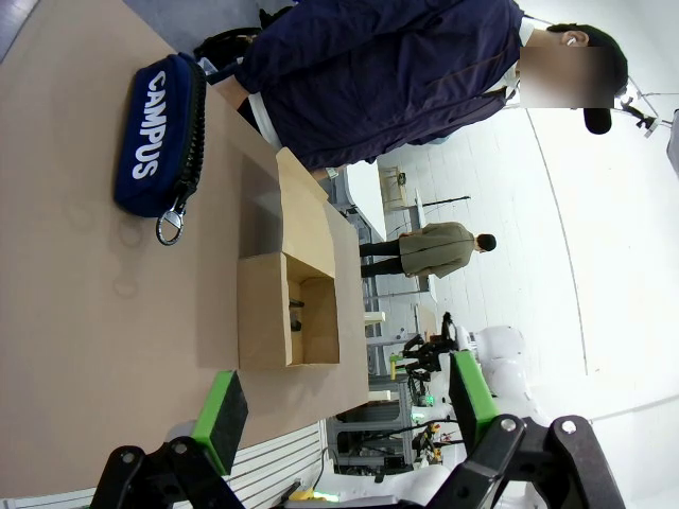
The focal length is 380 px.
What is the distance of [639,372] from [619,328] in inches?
22.97

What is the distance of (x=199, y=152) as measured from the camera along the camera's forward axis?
1.344 ft

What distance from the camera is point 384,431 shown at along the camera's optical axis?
259.7 cm

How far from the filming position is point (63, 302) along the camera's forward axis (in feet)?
1.01

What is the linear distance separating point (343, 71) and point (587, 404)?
4277mm

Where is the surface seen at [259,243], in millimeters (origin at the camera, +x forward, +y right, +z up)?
(703, -150, 31)

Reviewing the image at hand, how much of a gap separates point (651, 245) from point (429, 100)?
4353 mm

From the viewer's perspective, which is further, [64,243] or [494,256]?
[494,256]

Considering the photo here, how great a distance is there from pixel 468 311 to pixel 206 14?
384.4 cm

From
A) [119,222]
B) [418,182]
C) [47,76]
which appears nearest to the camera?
[47,76]

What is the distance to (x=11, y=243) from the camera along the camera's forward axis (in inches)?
10.09

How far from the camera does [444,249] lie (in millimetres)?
3239

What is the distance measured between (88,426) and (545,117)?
5.34 m

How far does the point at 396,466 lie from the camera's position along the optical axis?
8.421 feet

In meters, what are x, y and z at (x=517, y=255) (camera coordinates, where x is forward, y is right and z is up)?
(4.124, 2.048, 0.057)

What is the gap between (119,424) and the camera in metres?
0.34

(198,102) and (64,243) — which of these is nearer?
(64,243)

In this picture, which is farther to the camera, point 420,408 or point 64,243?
point 420,408

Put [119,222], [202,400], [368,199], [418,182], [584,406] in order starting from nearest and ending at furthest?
[119,222] → [202,400] → [368,199] → [584,406] → [418,182]

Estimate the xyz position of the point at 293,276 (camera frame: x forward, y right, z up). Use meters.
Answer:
(0.783, -0.096, -0.033)

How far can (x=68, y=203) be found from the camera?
0.33m

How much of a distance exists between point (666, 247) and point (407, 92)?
14.783 ft

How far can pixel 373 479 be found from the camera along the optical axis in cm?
96.5
